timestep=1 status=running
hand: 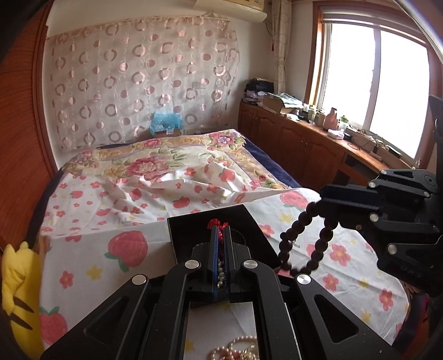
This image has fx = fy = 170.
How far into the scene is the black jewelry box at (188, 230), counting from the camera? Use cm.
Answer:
Close to 25.6 centimetres.
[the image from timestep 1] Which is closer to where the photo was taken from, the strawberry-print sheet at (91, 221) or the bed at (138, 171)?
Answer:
That would be the strawberry-print sheet.
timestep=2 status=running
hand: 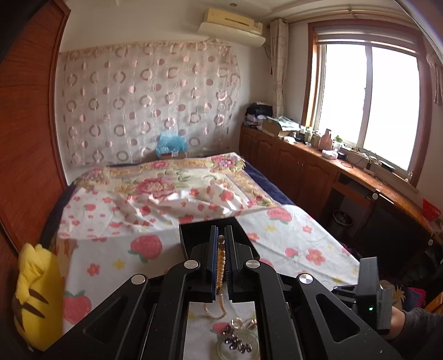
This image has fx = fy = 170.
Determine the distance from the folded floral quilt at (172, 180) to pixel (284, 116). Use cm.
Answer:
Roughly 166.0 centimetres.
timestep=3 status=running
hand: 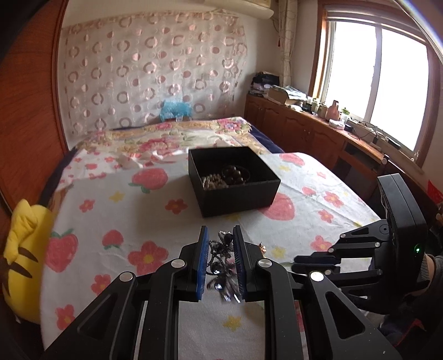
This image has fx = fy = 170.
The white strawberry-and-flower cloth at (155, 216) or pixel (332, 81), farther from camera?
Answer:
Pixel (332, 81) is further away.
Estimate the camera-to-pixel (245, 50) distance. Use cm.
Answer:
It's about 162.7 centimetres away.
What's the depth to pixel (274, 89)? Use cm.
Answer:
160.1 centimetres.
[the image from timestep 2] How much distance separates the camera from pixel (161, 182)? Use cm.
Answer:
Roughly 114.4 centimetres.
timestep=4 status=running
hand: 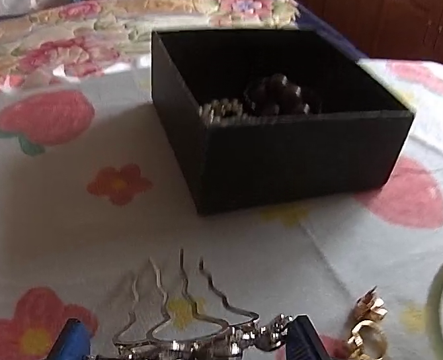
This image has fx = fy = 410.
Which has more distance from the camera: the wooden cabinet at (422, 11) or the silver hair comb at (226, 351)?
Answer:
That's the wooden cabinet.
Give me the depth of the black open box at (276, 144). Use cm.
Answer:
About 19.1 centimetres.
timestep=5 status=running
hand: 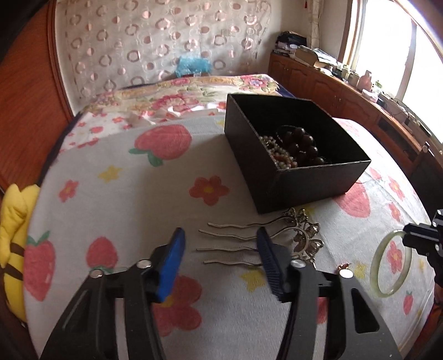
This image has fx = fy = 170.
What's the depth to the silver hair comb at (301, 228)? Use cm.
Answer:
The camera is 12.6 centimetres from the silver hair comb at (301, 228).
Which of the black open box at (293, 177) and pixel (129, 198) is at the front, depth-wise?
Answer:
I'd say the black open box at (293, 177).
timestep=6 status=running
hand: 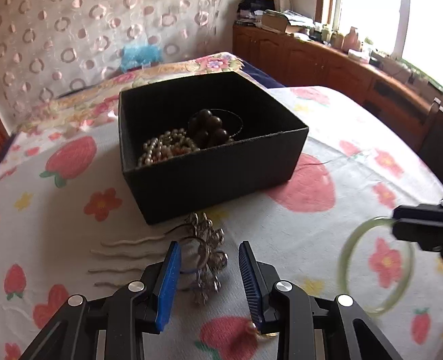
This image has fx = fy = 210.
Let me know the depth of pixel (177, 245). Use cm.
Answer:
It's about 11.0 centimetres away.
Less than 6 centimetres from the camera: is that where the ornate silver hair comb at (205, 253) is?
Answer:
no
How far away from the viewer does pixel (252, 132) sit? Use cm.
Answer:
Close to 20.6 centimetres.
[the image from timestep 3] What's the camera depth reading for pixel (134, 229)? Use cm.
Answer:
It's about 22.1 centimetres away.
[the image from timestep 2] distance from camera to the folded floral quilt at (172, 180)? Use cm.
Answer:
Looks like 117.2 centimetres.
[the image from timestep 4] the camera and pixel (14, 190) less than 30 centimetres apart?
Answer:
yes
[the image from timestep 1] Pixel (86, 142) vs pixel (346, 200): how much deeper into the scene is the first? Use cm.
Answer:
Something like 133.4 centimetres.
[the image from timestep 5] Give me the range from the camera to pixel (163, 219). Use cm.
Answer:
It's 13.6 centimetres away.
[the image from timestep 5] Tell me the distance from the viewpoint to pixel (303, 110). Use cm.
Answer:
Somewhere near 19.7 centimetres.
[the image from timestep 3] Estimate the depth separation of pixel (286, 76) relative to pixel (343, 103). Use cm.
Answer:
By about 35.5 centimetres.
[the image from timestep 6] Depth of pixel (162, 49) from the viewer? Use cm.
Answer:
160.2 centimetres or so.
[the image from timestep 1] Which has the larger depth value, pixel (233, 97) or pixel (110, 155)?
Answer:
I think pixel (233, 97).
